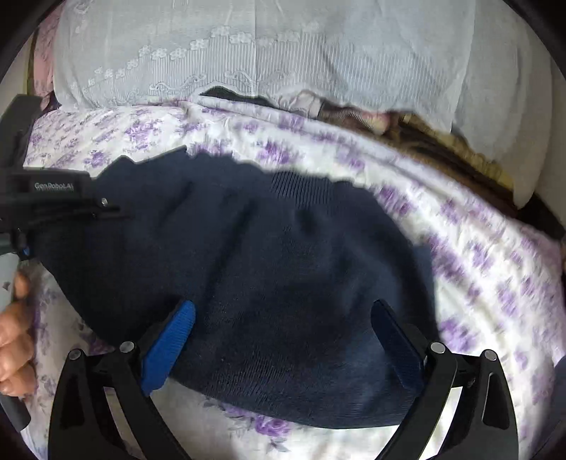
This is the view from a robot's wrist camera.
Is the surface at column 191, row 135 more in the foreground than the surface at column 356, row 196? (yes/no)
No.
Is the surface at column 301, row 64 nearer to the point the photo was taken from than the surface at column 333, row 392? (yes/no)
No.
Need depth of the dark navy knit sweater at column 269, row 269 from the camera.
0.134 m.
